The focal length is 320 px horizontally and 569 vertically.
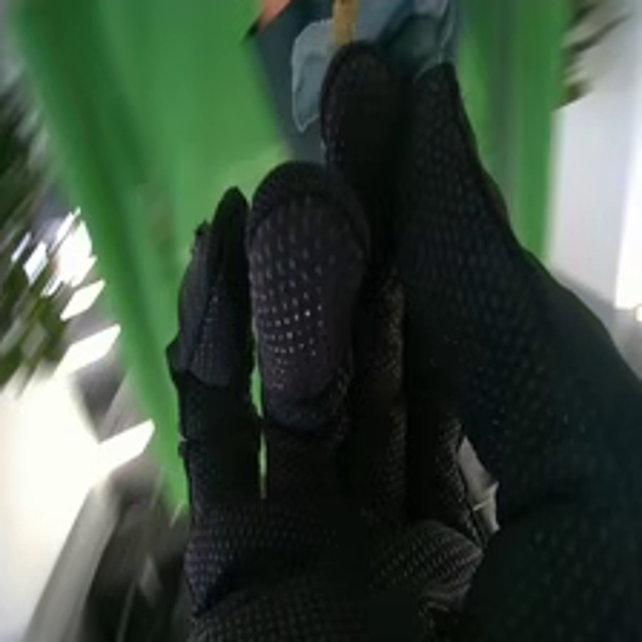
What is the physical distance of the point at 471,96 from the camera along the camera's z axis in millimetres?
1203

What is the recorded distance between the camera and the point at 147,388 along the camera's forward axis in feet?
4.322

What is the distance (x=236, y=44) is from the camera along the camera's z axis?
3.642 ft

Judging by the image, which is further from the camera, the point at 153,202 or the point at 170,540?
the point at 170,540

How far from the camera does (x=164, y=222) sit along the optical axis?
1.209 meters

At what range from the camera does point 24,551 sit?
2.132 meters

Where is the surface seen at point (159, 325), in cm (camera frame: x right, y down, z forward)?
(-65.4, 1.5, 127.9)

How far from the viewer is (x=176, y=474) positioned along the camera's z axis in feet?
4.750

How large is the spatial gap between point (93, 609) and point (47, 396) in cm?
102.8

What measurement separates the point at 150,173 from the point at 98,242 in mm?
232

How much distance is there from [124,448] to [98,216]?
8.308ft

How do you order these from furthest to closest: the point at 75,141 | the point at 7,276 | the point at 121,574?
the point at 121,574 → the point at 7,276 → the point at 75,141

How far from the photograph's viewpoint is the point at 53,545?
234.6cm

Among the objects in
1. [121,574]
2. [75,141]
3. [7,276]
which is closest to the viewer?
[75,141]

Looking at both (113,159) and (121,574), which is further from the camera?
(121,574)

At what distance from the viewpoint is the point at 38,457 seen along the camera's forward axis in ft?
7.614

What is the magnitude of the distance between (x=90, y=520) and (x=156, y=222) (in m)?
2.376

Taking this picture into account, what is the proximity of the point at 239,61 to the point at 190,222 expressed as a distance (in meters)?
0.378

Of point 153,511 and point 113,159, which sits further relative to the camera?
point 153,511

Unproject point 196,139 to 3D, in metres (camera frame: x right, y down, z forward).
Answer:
(-0.460, -0.365, 1.162)

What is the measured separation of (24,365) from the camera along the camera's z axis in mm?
2063

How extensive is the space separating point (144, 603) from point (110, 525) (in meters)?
0.786

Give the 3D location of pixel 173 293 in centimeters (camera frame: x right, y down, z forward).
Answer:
(-59.3, -5.5, 127.0)
